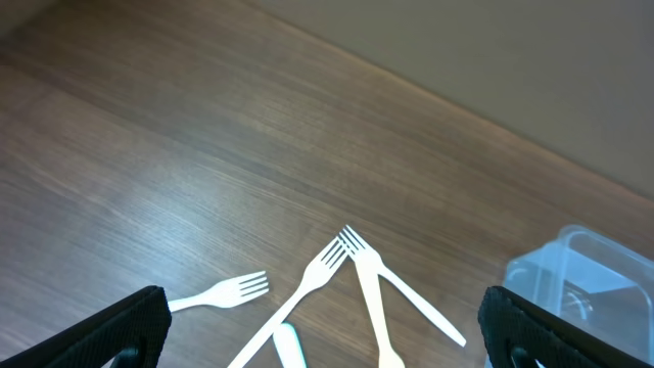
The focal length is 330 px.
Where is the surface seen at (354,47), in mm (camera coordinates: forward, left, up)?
(516, -41, 214)

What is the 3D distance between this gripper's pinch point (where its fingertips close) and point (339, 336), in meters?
0.275

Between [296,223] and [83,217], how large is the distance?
228mm

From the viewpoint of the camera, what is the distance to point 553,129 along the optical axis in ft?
1.559

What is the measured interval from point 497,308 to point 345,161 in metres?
0.357

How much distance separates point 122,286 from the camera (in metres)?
0.328

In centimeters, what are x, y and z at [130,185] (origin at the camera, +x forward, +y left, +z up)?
(37.5, 22.4, -0.1)

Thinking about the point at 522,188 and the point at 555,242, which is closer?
the point at 555,242

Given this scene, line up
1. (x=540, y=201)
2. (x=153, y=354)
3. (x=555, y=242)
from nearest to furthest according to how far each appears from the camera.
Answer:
1. (x=153, y=354)
2. (x=555, y=242)
3. (x=540, y=201)

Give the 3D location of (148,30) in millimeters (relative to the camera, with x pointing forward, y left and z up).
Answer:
(482, 262, 227)

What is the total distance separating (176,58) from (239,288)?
0.336m

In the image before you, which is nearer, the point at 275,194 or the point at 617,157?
the point at 275,194

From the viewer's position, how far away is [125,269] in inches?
13.18

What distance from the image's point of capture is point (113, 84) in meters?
0.431

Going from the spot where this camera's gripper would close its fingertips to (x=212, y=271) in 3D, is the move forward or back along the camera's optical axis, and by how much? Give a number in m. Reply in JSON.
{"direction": "forward", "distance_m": 0.253}

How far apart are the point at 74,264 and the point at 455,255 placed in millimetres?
417

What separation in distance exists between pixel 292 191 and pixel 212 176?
0.098 meters

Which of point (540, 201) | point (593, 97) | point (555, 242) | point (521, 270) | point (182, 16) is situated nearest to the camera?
point (555, 242)

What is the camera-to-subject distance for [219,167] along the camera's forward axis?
1.322 feet

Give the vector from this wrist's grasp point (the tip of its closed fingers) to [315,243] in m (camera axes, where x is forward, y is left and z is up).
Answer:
(0.285, 0.013, -0.034)

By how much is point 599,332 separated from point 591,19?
1.162ft

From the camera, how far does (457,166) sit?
46.4 centimetres

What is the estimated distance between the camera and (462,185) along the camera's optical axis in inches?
17.75

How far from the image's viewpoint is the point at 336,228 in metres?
0.393

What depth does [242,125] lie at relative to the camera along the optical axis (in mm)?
436

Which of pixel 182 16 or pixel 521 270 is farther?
pixel 182 16

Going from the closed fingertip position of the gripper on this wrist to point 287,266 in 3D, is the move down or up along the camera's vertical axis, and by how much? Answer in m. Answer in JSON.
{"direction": "down", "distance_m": 0.056}
